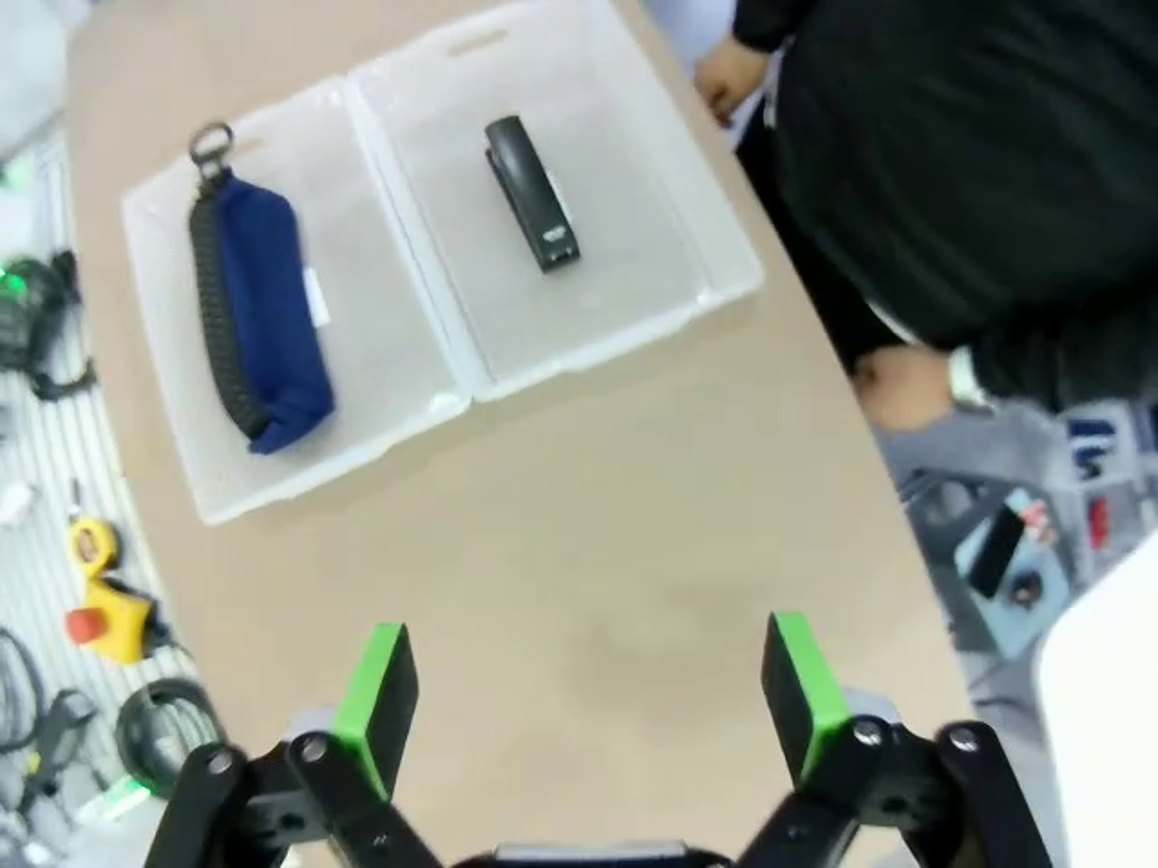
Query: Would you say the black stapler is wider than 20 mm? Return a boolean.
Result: true
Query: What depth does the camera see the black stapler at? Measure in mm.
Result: 445 mm
